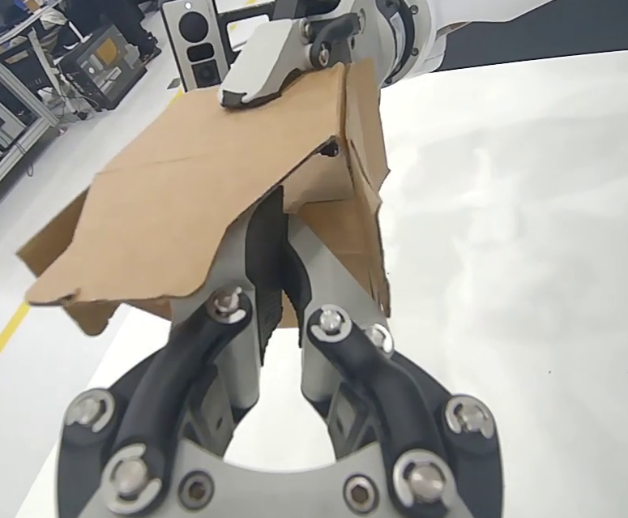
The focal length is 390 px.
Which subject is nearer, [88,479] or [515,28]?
[88,479]

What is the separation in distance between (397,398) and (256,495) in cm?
3.0

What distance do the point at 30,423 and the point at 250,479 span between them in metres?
1.746

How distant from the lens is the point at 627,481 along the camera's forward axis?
0.274 metres

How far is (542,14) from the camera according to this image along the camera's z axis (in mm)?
929

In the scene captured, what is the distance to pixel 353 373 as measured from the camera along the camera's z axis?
0.270ft

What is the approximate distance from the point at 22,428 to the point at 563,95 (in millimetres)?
1834

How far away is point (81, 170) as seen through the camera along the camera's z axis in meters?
2.240

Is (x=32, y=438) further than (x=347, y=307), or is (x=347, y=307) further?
(x=32, y=438)

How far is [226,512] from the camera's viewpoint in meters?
0.062

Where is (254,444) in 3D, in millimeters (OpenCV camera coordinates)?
(-57, 177, 380)

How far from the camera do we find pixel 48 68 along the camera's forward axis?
2.396 metres

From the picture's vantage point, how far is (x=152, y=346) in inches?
19.23

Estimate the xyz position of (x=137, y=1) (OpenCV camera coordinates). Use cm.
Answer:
(-180.9, -264.9, 354.3)

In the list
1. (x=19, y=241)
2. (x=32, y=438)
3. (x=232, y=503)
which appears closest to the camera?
(x=232, y=503)

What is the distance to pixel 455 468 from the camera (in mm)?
71

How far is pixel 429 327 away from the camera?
381 mm

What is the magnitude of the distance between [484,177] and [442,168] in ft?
0.164

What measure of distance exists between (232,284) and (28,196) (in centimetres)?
291.9

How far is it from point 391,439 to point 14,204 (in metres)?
3.036

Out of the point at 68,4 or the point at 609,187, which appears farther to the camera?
the point at 68,4

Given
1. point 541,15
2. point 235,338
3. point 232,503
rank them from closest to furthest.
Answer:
point 232,503 → point 235,338 → point 541,15

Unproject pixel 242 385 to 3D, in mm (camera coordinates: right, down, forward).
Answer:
(-17, 30, 94)
